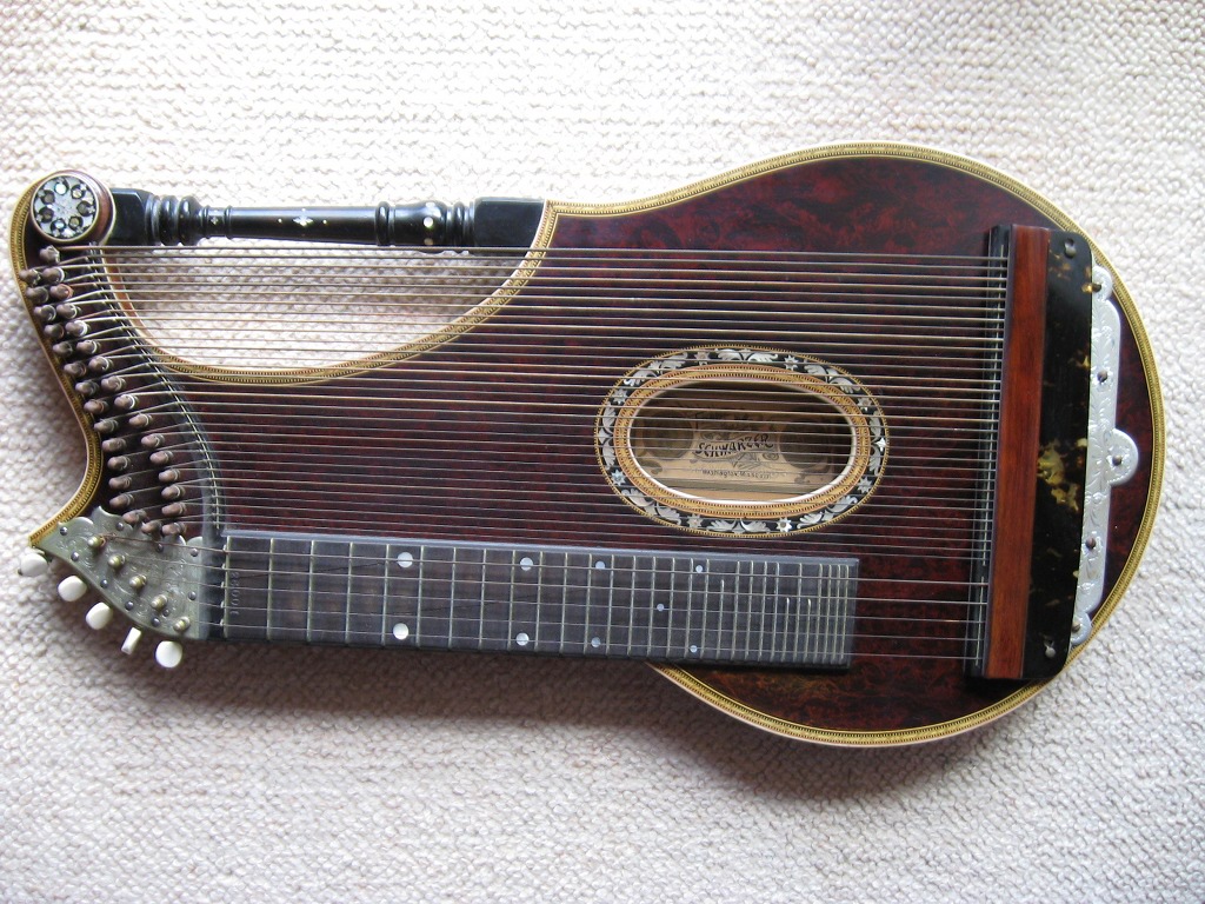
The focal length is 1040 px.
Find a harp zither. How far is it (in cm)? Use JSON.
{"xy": [611, 432], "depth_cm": 58.7}
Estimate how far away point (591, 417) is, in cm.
58.4
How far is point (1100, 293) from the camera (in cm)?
59.4
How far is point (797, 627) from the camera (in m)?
0.583
